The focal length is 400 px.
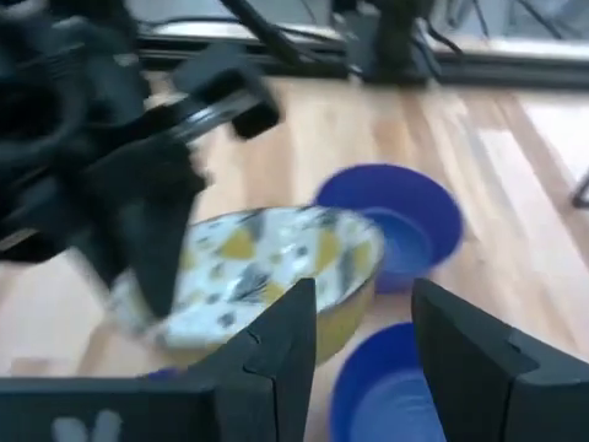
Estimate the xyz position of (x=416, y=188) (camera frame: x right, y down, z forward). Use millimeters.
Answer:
(109, -29, 347)

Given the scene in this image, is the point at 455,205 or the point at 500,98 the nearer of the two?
the point at 455,205

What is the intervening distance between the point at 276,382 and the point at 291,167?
371 millimetres

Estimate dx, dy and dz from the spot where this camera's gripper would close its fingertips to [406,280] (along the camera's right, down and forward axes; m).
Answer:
(0.067, 0.026, 0.193)

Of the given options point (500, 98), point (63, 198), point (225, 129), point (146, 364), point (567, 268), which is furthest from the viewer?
point (500, 98)

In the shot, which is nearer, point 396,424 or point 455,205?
point 396,424

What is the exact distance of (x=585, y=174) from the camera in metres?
0.416

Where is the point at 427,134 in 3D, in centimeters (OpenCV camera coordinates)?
(15.9, -10.3, 46.5)

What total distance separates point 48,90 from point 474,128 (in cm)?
45.2

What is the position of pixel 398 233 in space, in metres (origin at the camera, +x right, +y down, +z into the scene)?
(0.094, 0.012, 0.355)

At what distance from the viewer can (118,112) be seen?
0.544 ft

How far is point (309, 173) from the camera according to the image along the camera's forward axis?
1.357 ft

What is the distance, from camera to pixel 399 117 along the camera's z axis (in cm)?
49.0

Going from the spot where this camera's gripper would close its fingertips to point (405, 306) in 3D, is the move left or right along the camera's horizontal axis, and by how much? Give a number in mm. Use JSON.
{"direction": "right", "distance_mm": 67}

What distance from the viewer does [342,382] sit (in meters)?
0.225

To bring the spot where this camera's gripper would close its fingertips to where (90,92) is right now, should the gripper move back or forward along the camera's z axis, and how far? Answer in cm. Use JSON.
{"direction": "forward", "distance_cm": 4.7}

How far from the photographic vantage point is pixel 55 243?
17.8 cm

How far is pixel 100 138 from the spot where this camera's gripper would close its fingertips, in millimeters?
128

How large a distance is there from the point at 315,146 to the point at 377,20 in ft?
0.654

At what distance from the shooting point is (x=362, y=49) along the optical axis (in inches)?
21.52

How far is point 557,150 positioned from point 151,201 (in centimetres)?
45.9

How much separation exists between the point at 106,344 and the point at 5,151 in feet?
0.562

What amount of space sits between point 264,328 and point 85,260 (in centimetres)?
14.2

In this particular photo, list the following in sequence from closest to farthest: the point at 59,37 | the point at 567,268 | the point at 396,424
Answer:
the point at 59,37 → the point at 396,424 → the point at 567,268

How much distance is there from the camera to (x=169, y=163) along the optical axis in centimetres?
19.7

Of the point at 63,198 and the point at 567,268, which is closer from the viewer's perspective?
the point at 63,198

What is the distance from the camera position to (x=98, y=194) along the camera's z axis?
180 mm
